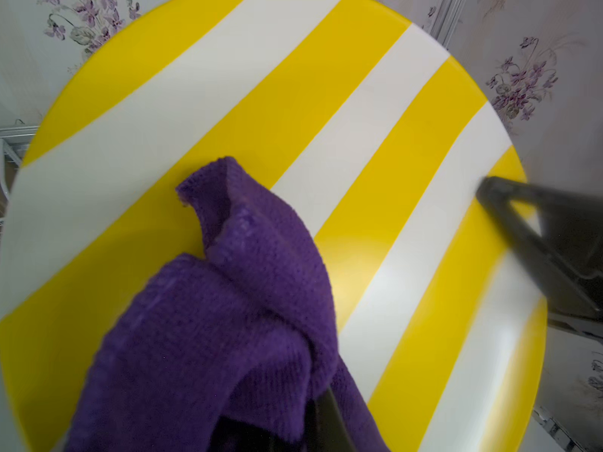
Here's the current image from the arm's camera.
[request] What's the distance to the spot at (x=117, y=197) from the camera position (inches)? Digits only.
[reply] 3.5
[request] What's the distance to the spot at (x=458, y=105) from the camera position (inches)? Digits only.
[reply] 6.1
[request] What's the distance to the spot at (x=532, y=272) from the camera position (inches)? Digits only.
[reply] 6.0
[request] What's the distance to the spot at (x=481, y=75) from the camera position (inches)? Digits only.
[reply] 22.8
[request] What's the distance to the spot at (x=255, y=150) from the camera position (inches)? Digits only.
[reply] 4.4
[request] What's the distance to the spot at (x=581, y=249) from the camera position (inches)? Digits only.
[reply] 6.0
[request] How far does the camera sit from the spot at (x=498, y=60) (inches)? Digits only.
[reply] 21.6
